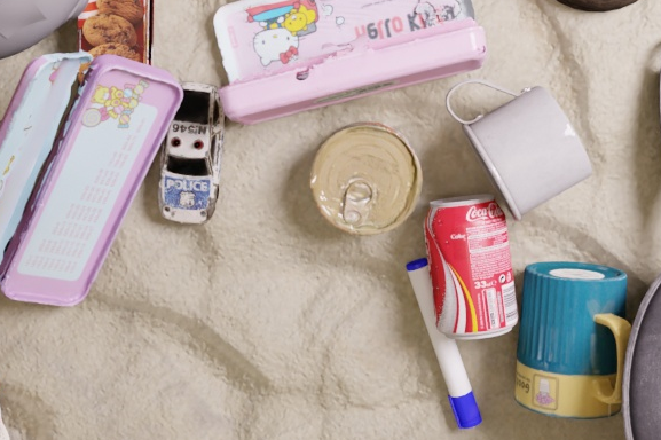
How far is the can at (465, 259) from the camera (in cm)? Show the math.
Edge pixels: (461, 198), (480, 338)
Real size ≈ 11.0 cm
Apparent size = √((480 - 461)² + (338 - 198)²) = 141 px
Focal length ≈ 1050 px
Depth = focal length × real size / apparent size = 1050 × 11.0 / 141 = 81.9 cm
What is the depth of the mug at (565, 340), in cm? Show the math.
Edge pixels: (572, 261), (572, 418)
Real size ≈ 11.9 cm
Apparent size = 418 - 261 = 157 px
Depth = focal length × real size / apparent size = 1050 × 11.9 / 157 = 79.6 cm
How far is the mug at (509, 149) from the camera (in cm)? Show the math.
Edge pixels: (471, 78), (545, 202)
Real size ≈ 10.9 cm
Apparent size = √((545 - 471)² + (202 - 78)²) = 144 px
Depth = focal length × real size / apparent size = 1050 × 10.9 / 144 = 79.5 cm
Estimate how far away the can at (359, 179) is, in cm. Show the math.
Edge pixels: (368, 122), (367, 235)
Real size ≈ 8.9 cm
Apparent size = √((368 - 367)² + (235 - 122)²) = 113 px
Depth = focal length × real size / apparent size = 1050 × 8.9 / 113 = 82.7 cm
